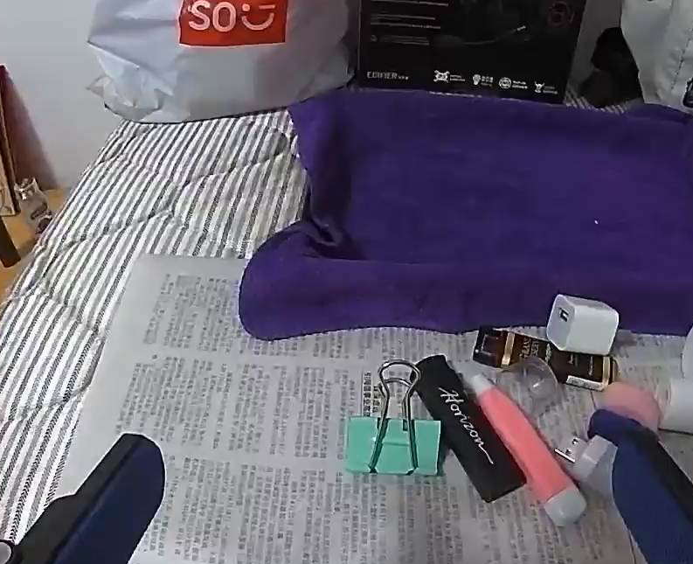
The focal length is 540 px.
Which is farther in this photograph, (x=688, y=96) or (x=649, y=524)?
(x=688, y=96)

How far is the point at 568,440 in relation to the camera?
236mm

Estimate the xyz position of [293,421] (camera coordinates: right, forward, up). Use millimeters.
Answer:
(-27, 256, -68)

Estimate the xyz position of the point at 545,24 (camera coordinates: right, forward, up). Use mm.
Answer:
(182, 436, 242)

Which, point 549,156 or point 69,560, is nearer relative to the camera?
point 69,560

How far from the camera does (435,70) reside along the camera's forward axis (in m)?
0.48

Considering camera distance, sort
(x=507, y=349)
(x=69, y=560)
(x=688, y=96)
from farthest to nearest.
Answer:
(x=688, y=96) → (x=507, y=349) → (x=69, y=560)

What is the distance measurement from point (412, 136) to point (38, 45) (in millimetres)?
528

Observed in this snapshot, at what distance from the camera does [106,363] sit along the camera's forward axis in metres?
0.28

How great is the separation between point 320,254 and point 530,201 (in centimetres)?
17.0

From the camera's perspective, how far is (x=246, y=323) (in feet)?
0.95

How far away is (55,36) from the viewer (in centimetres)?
56.8

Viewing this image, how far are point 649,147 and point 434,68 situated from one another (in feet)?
0.71

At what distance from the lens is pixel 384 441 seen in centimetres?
23.8

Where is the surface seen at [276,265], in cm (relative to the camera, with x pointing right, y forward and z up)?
(-3.7, 28.2, 0.9)

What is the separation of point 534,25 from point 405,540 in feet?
1.46

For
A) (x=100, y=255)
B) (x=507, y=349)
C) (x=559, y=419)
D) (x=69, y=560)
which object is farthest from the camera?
(x=100, y=255)

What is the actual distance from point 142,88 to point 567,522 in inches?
18.05

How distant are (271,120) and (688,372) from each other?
0.39m

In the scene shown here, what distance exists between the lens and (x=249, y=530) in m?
0.21

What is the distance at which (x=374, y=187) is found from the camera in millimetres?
381

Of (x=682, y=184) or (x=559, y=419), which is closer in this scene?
(x=559, y=419)

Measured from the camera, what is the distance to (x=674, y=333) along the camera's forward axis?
284mm
